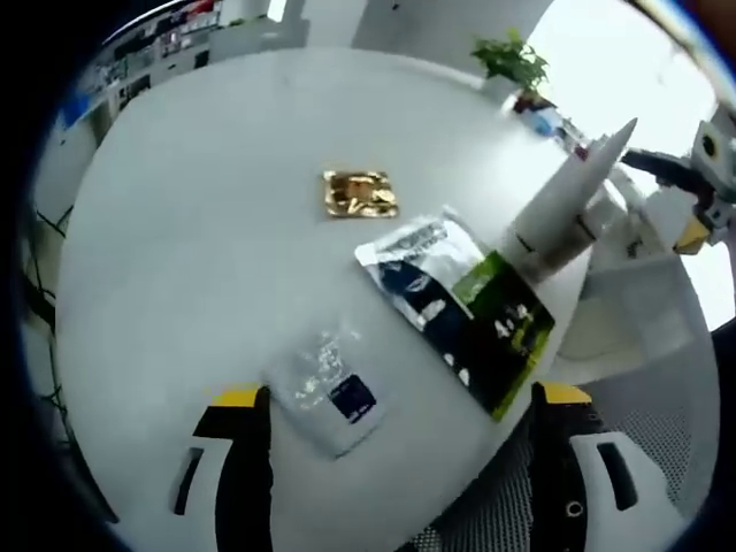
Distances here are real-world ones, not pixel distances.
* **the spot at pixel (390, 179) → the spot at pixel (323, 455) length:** 23.4 cm
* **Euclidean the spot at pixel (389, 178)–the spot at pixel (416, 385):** 18.9 cm
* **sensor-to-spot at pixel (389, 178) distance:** 22.8 cm
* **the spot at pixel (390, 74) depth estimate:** 50.1 cm
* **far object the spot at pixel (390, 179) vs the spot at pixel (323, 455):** the spot at pixel (390, 179)
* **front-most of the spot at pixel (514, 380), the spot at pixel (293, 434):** the spot at pixel (293, 434)
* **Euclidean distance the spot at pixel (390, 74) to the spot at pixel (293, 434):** 78.0 cm
